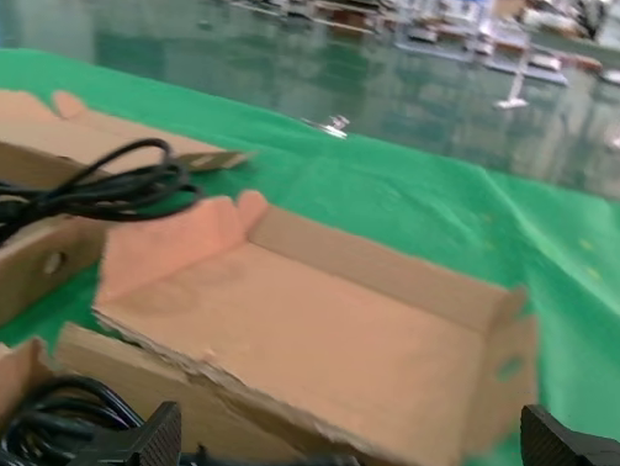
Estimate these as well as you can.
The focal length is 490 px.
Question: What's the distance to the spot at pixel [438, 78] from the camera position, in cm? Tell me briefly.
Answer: From the viewpoint of this photo, the spot at pixel [438, 78] is 423.1 cm away.

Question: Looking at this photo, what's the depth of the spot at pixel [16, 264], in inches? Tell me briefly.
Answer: Relative to the camera, the spot at pixel [16, 264] sits at a depth of 12.6 in.

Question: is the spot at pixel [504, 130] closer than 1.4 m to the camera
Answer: no

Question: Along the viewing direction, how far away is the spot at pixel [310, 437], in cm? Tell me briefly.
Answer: From the viewpoint of this photo, the spot at pixel [310, 437] is 24.3 cm away.

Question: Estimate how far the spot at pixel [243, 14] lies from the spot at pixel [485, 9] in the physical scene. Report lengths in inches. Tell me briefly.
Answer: Going straight from the spot at pixel [485, 9] to the spot at pixel [243, 14] covers 104.3 in.

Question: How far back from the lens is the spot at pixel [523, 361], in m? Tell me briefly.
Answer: The z-distance from the camera to the spot at pixel [523, 361] is 0.272 m.

